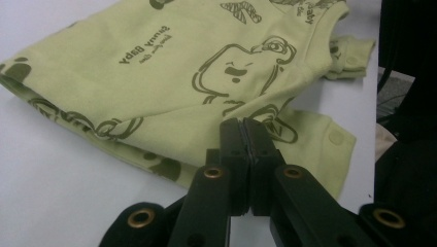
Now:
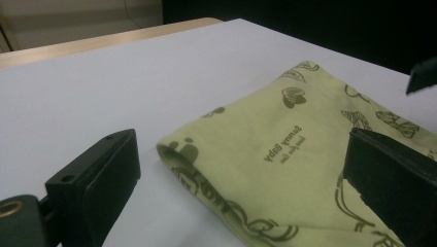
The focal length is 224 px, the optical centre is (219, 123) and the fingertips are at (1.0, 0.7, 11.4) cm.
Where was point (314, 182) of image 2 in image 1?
[173, 73]
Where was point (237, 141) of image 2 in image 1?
[88, 51]
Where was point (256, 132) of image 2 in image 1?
[114, 38]
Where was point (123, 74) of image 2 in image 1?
out of view
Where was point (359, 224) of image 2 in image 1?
[209, 97]
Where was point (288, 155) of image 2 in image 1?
[150, 55]
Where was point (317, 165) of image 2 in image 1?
[180, 57]
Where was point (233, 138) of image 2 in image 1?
[83, 49]
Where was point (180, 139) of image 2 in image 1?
[10, 60]
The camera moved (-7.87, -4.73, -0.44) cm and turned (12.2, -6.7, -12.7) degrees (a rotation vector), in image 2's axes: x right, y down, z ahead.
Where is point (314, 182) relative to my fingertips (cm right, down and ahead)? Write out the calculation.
In image 1: (173, 73)
Lens distortion: small
Corrected for the turn = (173, 73) rotated by (-12.2, 6.7, 12.7) degrees = (207, 116)
Disparity in x = 207 - 314 = -107 px
Pixels from centre = 207 - 219 = -12 px
Depth = (focal length * move right - pixels from centre * move ahead) / disparity = (224 * (-7.87) - (-12) * (-0.44)) / (-107) = (-1762.88 - 5.28) / (-107) = -1768.16 / (-107) = 16.5 cm
Right of the camera = (x - centre x) * depth / focal length = (314 - 219) * 16.5 / 224 = 7.0 cm
Down from the camera = (y - centre y) * depth / focal length = (182 - 123) * 16.5 / 224 = 4.3 cm
Offset = (right, down, depth) - fingertips = (7.0, 4.3, 16.5) - (1.0, 0.7, 11.4) = (6.0, 3.6, 5.1) cm
Is that point where the fingertips would close? no
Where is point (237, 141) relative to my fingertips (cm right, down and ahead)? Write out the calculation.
In image 1: (88, 51)
Lens distortion: small
Corrected for the turn = (88, 51) rotated by (-12.2, 6.7, 12.7) degrees = (138, 82)
Disparity in x = 138 - 237 = -99 px
Pixels from centre = 138 - 219 = -81 px
Depth = (focal length * move right - pixels from centre * move ahead) / disparity = (224 * (-7.87) - (-81) * (-0.44)) / (-99) = (-1762.88 - 35.64) / (-99) = -1798.52 / (-99) = 18.2 cm
Right of the camera = (x - centre x) * depth / focal length = (237 - 219) * 18.2 / 224 = 1.5 cm
Down from the camera = (y - centre y) * depth / focal length = (141 - 123) * 18.2 / 224 = 1.5 cm
Offset = (right, down, depth) - fingertips = (1.5, 1.5, 18.2) - (1.0, 0.7, 11.4) = (0.5, 0.8, 6.8) cm
Is that point where the fingertips would close? no
